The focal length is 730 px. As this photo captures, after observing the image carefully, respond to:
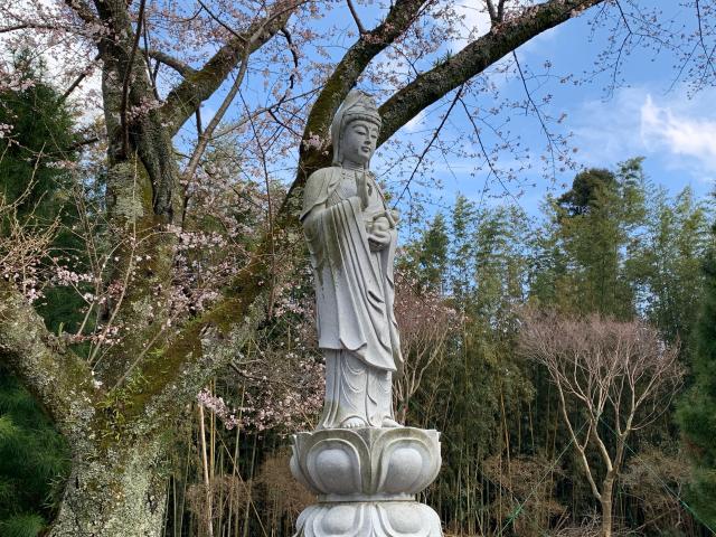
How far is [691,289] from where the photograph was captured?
15875 millimetres

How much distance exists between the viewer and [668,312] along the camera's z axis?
639 inches

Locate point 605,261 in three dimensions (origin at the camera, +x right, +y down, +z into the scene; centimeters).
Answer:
(565, -17, 1656)

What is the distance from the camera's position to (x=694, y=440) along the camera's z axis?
1127 cm

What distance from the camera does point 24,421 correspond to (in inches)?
367

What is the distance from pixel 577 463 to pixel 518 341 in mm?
3163

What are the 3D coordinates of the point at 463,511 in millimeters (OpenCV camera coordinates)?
(2330, 5362, 16016)

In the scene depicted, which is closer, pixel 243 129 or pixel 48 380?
pixel 48 380

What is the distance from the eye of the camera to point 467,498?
15945 millimetres

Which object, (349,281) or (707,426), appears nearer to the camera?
(349,281)

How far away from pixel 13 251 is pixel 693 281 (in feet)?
48.2

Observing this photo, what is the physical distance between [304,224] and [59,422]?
2201 mm

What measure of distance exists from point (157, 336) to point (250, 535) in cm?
1263

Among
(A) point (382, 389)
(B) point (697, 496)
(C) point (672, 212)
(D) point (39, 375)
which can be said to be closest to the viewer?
(A) point (382, 389)

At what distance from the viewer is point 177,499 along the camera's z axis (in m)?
15.0

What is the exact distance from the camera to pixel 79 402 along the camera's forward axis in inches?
193

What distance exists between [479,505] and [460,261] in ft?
18.1

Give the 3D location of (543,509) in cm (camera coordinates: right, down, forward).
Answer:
(395, 515, 1552)

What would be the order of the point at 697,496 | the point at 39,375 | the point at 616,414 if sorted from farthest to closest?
the point at 616,414, the point at 697,496, the point at 39,375

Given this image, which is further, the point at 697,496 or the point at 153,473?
the point at 697,496

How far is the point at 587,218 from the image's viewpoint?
1788 centimetres

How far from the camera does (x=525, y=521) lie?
15547 millimetres

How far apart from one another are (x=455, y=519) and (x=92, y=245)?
12.1 meters
